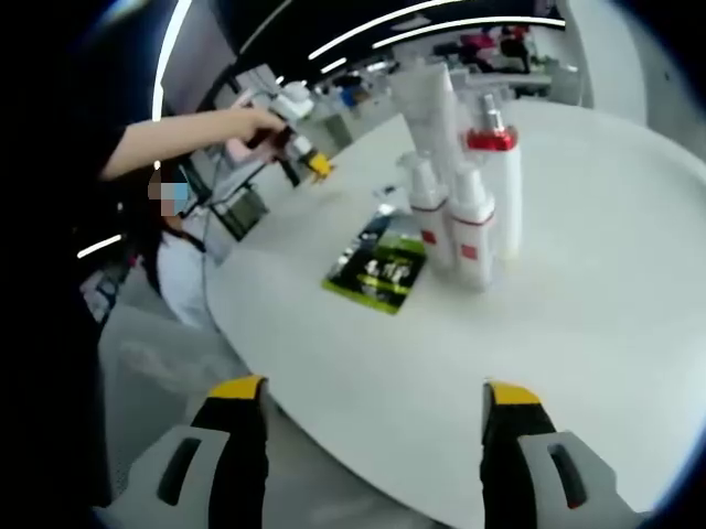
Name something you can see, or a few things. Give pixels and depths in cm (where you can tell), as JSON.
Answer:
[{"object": "red-collared spray bottle", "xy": [499, 182], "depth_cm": 14.3}, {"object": "table", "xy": [574, 331]}, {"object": "green sachet", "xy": [381, 265], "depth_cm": 27.1}, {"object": "tall white tube", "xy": [430, 99], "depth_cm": 13.4}]

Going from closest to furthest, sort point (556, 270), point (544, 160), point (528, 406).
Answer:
1. point (528, 406)
2. point (556, 270)
3. point (544, 160)

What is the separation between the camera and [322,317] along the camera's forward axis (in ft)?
0.847

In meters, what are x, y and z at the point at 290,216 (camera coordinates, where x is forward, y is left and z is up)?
(0.506, 0.178, 0.137)

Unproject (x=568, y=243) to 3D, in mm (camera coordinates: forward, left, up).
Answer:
(183, -217, 36)

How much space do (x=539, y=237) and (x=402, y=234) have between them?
170 millimetres

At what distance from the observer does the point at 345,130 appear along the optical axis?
284.1cm

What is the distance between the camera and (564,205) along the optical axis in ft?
0.701

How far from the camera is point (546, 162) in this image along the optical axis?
0.927ft

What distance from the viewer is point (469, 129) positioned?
0.454 feet

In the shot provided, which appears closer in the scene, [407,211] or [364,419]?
[364,419]

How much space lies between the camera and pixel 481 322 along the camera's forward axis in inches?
7.10

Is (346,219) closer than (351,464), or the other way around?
(351,464)

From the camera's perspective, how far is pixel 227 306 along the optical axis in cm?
37.0

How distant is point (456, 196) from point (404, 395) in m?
0.154

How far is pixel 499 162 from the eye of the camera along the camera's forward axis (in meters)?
0.133

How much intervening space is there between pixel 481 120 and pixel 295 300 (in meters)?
0.285

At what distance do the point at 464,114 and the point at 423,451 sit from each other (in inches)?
9.75
